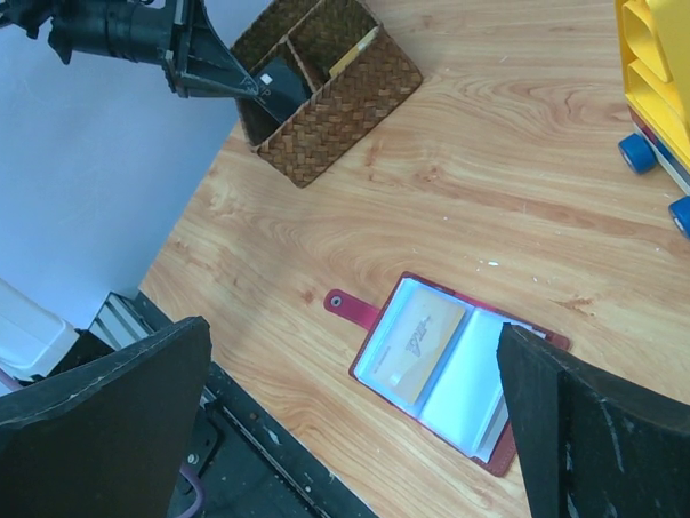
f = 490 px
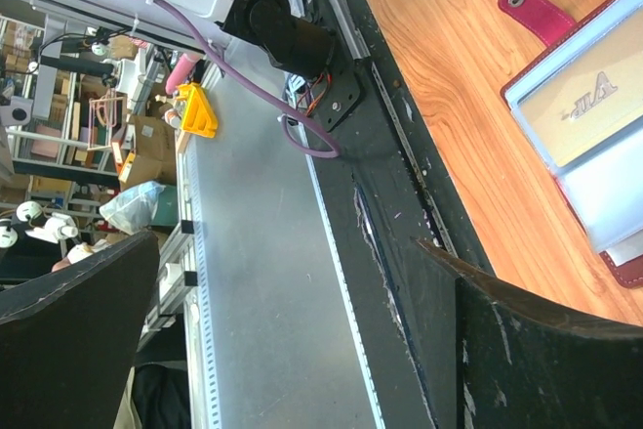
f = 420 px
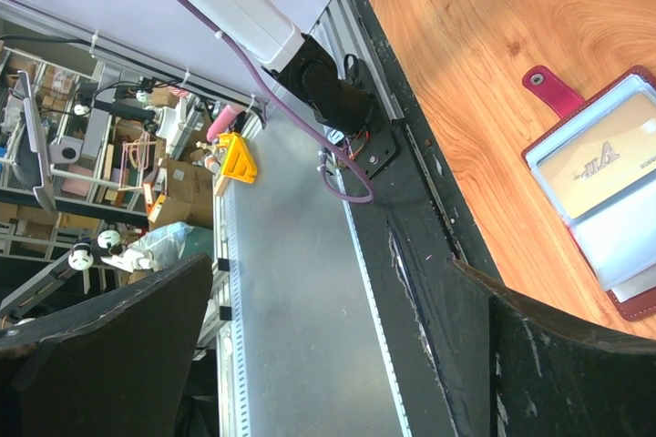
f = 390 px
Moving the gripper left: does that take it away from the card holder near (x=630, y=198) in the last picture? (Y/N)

Y

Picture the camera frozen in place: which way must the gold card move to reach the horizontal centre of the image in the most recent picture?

left

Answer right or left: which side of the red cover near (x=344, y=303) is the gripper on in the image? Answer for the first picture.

right

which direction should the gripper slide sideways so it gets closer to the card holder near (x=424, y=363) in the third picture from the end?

right

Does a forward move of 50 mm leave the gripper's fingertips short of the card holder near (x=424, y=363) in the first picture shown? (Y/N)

Y

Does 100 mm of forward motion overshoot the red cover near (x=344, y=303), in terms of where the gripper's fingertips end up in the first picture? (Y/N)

N

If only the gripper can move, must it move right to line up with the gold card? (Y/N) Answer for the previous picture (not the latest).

Y

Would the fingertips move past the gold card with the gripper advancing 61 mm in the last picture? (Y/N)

N

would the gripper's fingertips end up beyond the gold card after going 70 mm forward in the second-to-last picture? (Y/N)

N

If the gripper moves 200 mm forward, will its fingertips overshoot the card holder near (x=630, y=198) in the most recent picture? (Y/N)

Y

